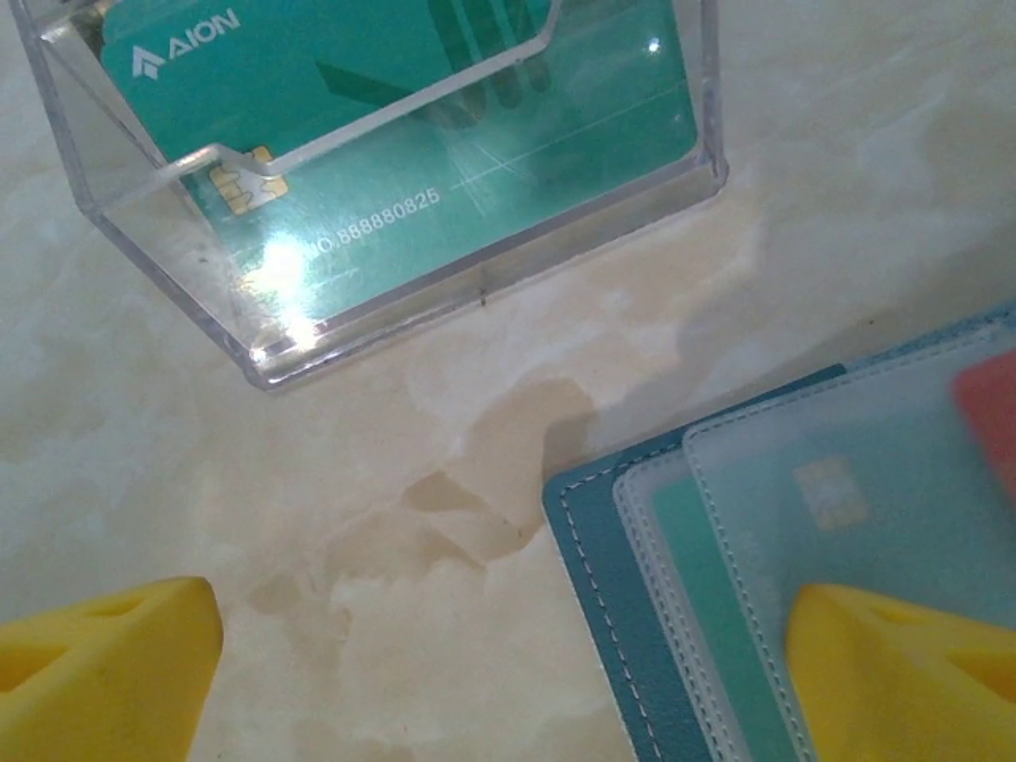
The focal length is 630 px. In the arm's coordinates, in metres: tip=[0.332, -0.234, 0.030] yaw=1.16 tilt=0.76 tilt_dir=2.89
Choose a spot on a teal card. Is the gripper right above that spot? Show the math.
Teal card: pixel (415, 127)
Going straight down, the gripper lands at: (517, 608)
Error right in the image ≈ -0.013 m
Error up in the image ≈ 0.078 m
Image right, in the arm's axes = (cos(yaw), sin(yaw)) = (cos(1.16), sin(1.16)) = (0.399, 0.917)
Image up, in the arm's axes = (-sin(yaw), cos(yaw)) = (-0.917, 0.399)
Move = error right * image right + error up * image up = -0.013 * (0.399, 0.917) + 0.078 * (-0.917, 0.399) = (-0.077, 0.019) m
Target = tip + move = (0.332, -0.234) + (-0.077, 0.019) = (0.255, -0.215) m
Length of the move = sqrt((-0.077)^2 + 0.019^2) = 0.079 m
Lined up (within 0.02 m)? 0.079 >= 0.02, so no
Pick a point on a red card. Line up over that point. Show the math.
Red card: pixel (994, 421)
Going straight down, the gripper lands at: (517, 608)
Error right in the image ≈ 0.077 m
Error up in the image ≈ 0.029 m
Image right, in the arm's axes = (cos(yaw), sin(yaw)) = (cos(1.16), sin(1.16)) = (0.399, 0.917)
Image up, in the arm's axes = (-sin(yaw), cos(yaw)) = (-0.917, 0.399)
Move = error right * image right + error up * image up = 0.077 * (0.399, 0.917) + 0.029 * (-0.917, 0.399) = (0.004, 0.082) m
Target = tip + move = (0.332, -0.234) + (0.004, 0.082) = (0.336, -0.152) m
Length of the move = sqrt(0.004^2 + 0.082^2) = 0.082 m
Lined up already (within 0.02 m)? 0.082 >= 0.02, so no
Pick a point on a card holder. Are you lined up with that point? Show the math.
Card holder: pixel (613, 556)
Going straight down, the gripper lands at: (517, 608)
Error right in the image ≈ 0.018 m
Error up in the image ≈ 0.009 m
Image right, in the arm's axes = (cos(yaw), sin(yaw)) = (cos(1.16), sin(1.16)) = (0.399, 0.917)
Image up, in the arm's axes = (-sin(yaw), cos(yaw)) = (-0.917, 0.399)
Move = error right * image right + error up * image up = 0.018 * (0.399, 0.917) + 0.009 * (-0.917, 0.399) = (-0.001, 0.020) m
Target = tip + move = (0.332, -0.234) + (-0.001, 0.020) = (0.331, -0.214) m
Length of the move = sqrt((-0.001)^2 + 0.020^2) = 0.02002 m
Lined up (within 0.02 m)? 0.02002 >= 0.02, so no
